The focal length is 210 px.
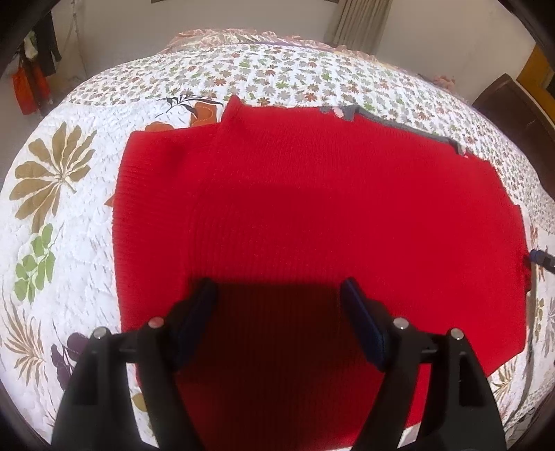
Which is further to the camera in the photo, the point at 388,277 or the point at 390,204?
the point at 390,204

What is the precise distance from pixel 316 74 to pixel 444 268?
0.24 metres

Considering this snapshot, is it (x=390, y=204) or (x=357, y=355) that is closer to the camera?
(x=357, y=355)

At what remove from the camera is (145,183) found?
117 millimetres

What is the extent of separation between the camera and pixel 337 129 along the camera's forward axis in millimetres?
176

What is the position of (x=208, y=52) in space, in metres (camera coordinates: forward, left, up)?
(0.216, 0.101, 0.253)

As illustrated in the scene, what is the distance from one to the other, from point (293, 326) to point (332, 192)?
3.67 inches

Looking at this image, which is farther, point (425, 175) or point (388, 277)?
point (425, 175)

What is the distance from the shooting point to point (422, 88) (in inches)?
8.60

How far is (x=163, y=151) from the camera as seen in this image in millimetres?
129

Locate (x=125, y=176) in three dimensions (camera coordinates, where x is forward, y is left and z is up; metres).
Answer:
(0.113, 0.103, 0.035)

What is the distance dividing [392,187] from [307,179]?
7.8 centimetres

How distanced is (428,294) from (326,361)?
0.09 meters

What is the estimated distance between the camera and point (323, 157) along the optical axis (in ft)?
0.53

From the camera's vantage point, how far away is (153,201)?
0.12 m

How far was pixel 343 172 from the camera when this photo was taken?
157 mm

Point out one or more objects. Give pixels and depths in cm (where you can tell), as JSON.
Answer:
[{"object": "red knitted sweater", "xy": [312, 215], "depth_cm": 13.7}, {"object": "floral quilt", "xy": [58, 222]}]

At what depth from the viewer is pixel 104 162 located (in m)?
0.14
